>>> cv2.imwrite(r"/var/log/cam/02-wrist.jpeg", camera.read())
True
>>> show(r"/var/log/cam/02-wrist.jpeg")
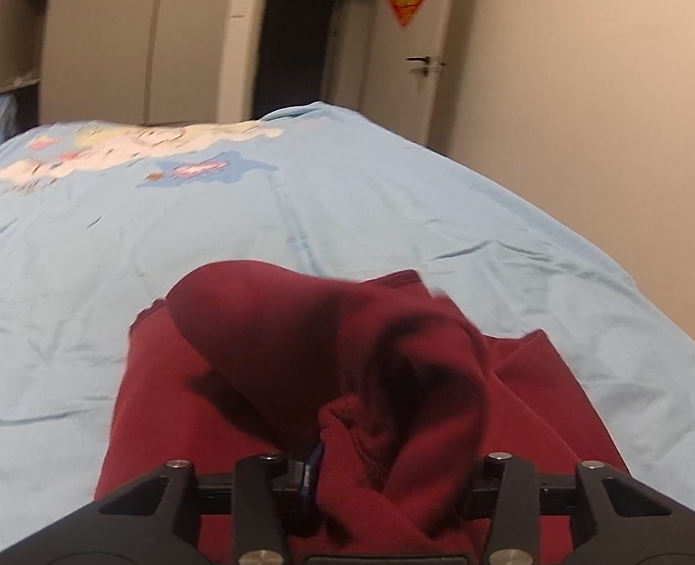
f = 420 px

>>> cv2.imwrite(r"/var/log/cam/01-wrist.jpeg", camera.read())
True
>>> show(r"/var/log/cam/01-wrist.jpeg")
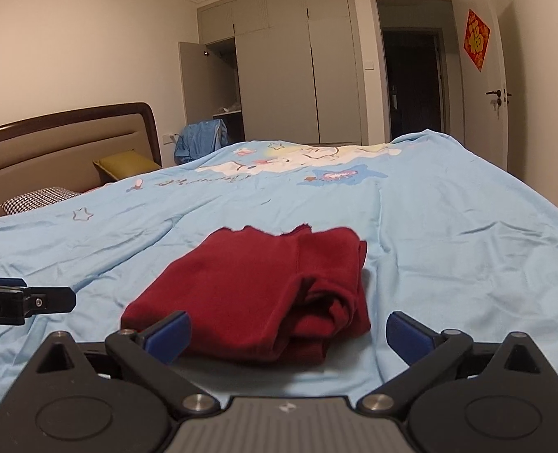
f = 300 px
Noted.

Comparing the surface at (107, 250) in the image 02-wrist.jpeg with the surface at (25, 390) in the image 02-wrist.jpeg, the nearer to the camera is the surface at (25, 390) in the image 02-wrist.jpeg.
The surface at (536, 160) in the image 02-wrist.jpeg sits 1.809 m from the camera.
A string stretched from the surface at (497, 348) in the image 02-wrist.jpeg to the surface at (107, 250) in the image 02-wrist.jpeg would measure 0.415 m.
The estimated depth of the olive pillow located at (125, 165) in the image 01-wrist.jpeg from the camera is 1.808 m.
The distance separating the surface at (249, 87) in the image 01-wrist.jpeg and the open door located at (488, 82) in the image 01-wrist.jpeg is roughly 2.262 m.
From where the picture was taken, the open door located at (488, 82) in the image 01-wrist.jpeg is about 1.742 m away.
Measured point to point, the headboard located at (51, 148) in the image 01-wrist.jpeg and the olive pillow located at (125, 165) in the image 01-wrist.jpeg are 0.535 m apart.
